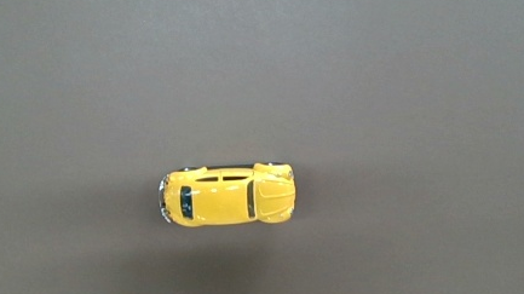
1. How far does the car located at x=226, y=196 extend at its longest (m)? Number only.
0.108
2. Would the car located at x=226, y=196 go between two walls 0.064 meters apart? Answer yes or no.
yes
